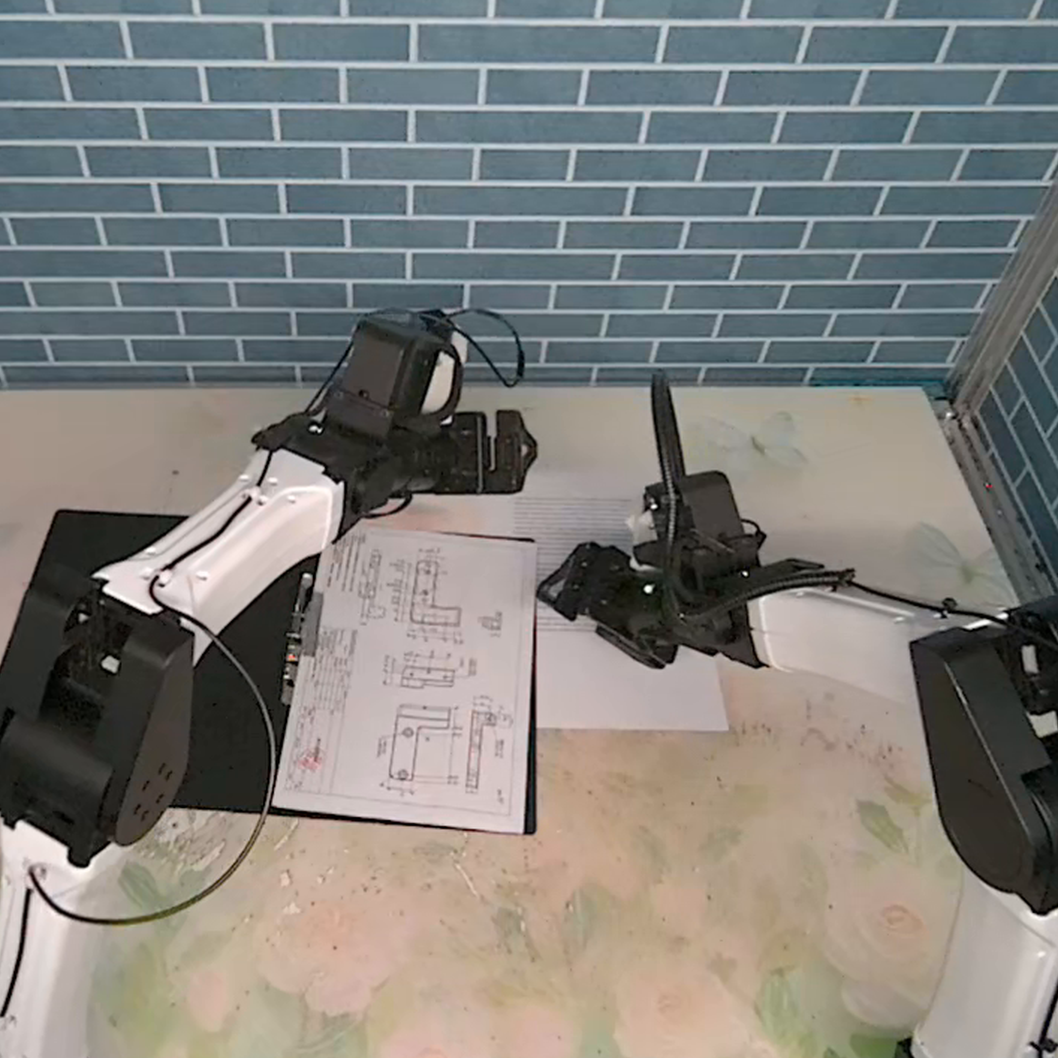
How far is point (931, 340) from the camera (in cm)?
124.1
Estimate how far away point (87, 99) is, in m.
1.001
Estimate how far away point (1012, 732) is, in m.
0.529
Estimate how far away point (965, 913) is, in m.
0.595
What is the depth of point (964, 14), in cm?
95.0
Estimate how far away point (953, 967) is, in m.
0.619
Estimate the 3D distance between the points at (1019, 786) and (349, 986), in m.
0.515
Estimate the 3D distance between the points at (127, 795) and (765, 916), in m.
0.562
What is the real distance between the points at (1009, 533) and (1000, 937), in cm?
72.9
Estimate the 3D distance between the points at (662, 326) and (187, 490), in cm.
54.7
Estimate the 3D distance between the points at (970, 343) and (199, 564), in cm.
100.2
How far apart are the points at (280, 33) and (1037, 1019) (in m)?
0.899
